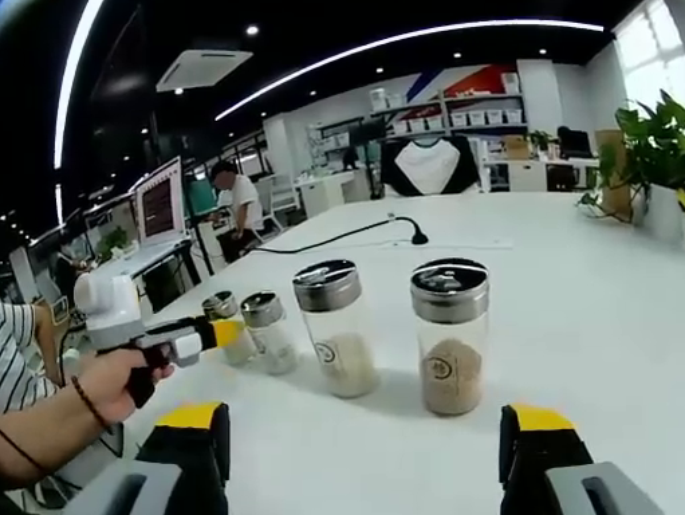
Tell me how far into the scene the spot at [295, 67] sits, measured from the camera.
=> ~3.68 m
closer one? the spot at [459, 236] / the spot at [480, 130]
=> the spot at [459, 236]
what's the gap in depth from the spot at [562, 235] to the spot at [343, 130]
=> ~5.01 m
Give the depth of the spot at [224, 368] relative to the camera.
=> ~0.33 m
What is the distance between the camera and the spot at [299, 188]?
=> ~3.72 m
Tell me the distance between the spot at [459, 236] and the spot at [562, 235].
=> ~0.24 m
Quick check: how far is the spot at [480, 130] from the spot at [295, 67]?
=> ~3.17 m
